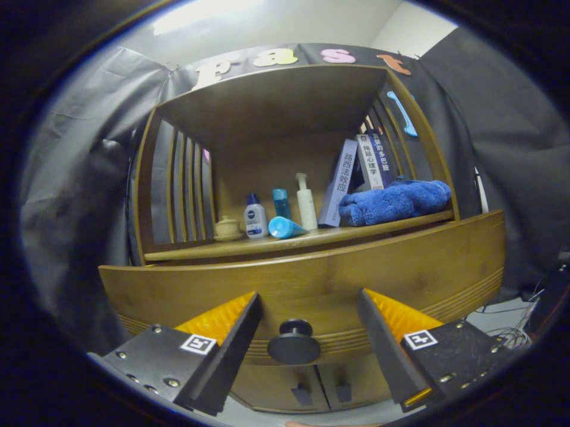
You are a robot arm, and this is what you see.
Input: Depth reading at the spot at (467, 166) in cm? Round it. Return JSON.
Output: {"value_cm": 58}
Input: Which of the two, the spot at (404, 254) or the spot at (382, 204), is further from the camera? Return JSON.
Output: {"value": "spot at (382, 204)"}
Input: how much further back is the spot at (318, 194) compared to the spot at (155, 247)
Report lengths in cm. Round it. Return JSON.
Output: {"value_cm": 30}
Input: For this image, determine the depth of the spot at (209, 90). Report lengths in cm. Round it. Return JSON.
Output: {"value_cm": 33}
Input: please estimate depth for the spot at (227, 226)
Report lengths in cm. Round it. Return JSON.
Output: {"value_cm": 53}
